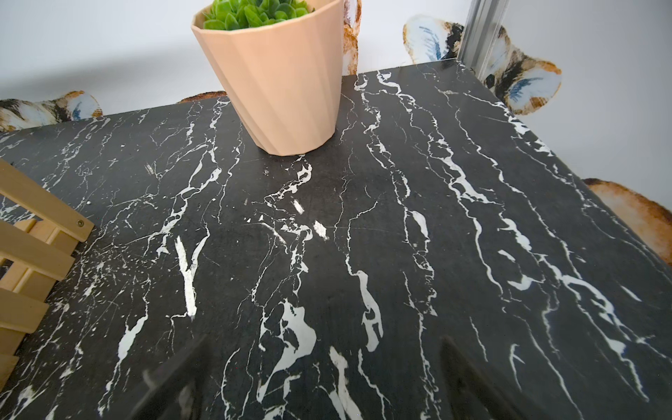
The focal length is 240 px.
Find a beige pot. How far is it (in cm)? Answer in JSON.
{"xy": [276, 64], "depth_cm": 18.6}
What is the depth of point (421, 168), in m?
0.240
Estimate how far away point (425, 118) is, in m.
0.288
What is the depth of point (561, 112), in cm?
27.6
